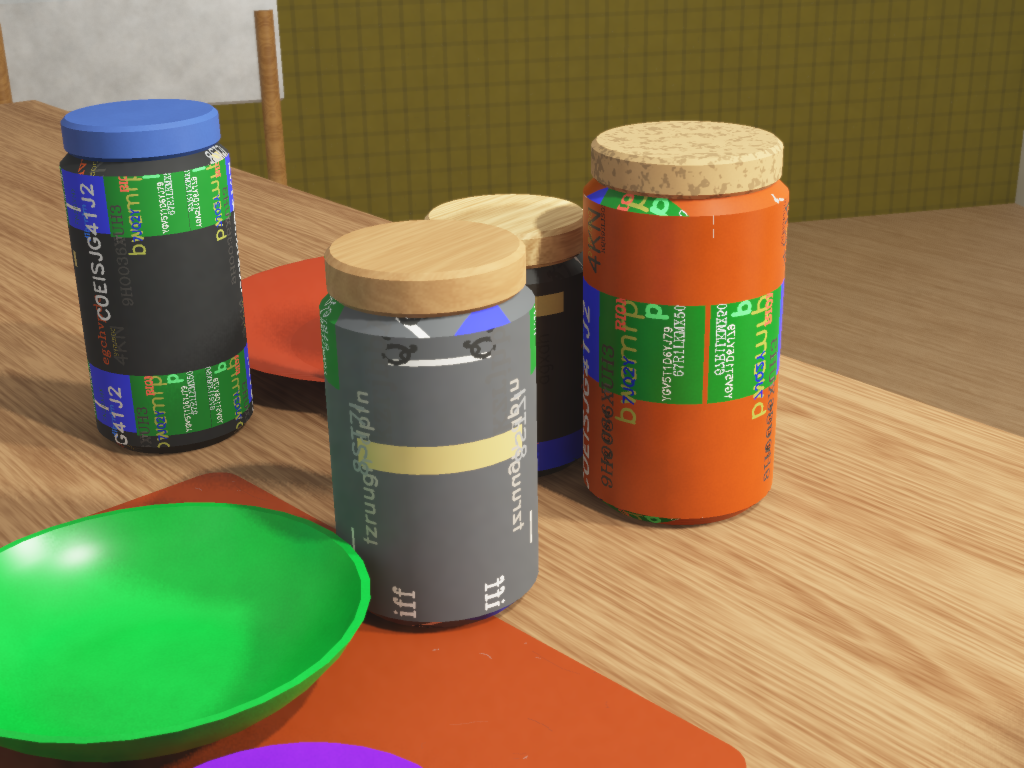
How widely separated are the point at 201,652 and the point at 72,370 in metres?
0.307

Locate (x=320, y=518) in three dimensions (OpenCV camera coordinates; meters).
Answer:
(-0.079, 0.055, 0.564)

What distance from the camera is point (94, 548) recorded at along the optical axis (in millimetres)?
498

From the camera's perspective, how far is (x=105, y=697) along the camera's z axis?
442 mm

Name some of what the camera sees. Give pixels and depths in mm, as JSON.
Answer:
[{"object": "bowl", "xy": [167, 627], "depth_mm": 480}]

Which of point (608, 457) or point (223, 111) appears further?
point (223, 111)

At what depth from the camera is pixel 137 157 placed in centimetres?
57.3

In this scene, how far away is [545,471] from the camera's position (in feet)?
1.941

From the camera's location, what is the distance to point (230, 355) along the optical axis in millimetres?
624

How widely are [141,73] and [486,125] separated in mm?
1698

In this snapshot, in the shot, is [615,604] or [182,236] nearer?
[615,604]

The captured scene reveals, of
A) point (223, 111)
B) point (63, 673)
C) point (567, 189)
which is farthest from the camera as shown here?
point (567, 189)

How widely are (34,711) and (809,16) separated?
3.595 m

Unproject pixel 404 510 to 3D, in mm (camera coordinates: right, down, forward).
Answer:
(-36, 42, 461)

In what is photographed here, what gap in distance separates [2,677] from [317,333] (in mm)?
343

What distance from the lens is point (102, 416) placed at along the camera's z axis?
0.626 m

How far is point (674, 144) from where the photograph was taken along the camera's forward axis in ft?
1.703

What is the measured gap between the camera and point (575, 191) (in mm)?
3742
